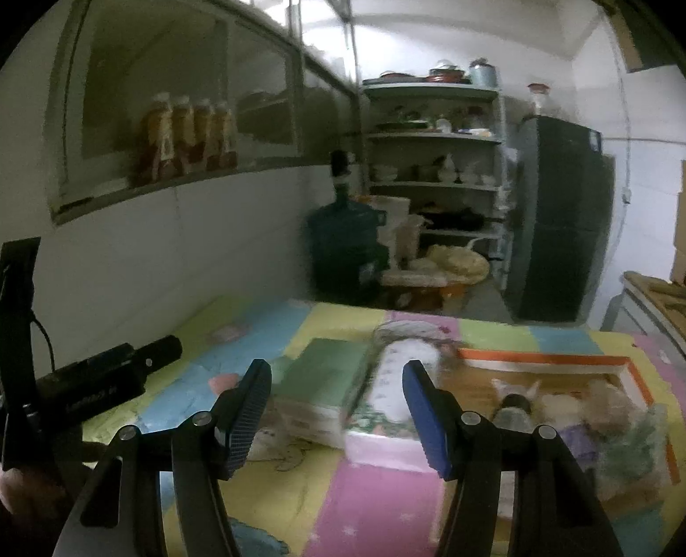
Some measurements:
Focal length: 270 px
The range from the camera to the point at (340,302) is 1111mm.
The camera is separated from the orange-rimmed tray @ (544,360) by 266mm.
The 3D distance between the point at (310,279) and the green pack @ (327,371) comes to 876mm.
The camera is separated from the green pack @ (327,371) by 239mm.
Measured in 3D, the distance from the point at (196,309) to the orange-rimmed tray @ (544,360) is 629mm.
The camera is separated from the point at (463,385) by 282mm.
